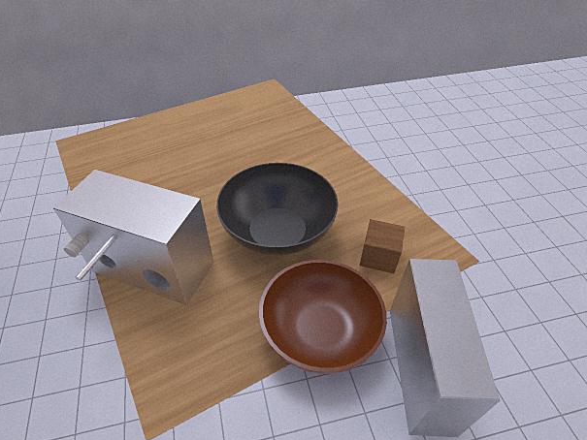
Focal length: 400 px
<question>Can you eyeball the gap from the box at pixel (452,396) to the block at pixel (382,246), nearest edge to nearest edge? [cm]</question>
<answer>4.0cm.</answer>
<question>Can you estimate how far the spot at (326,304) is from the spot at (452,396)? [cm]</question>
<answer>14.0cm.</answer>
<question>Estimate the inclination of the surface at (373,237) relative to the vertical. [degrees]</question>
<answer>90 degrees.</answer>
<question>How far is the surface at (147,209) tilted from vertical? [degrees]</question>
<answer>90 degrees.</answer>
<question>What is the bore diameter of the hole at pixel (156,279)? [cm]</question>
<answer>2.7cm.</answer>
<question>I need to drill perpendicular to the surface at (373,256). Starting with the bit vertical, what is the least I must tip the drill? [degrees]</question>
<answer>90 degrees.</answer>
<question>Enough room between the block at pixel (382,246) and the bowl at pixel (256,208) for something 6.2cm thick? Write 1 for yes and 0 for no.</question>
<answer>0</answer>
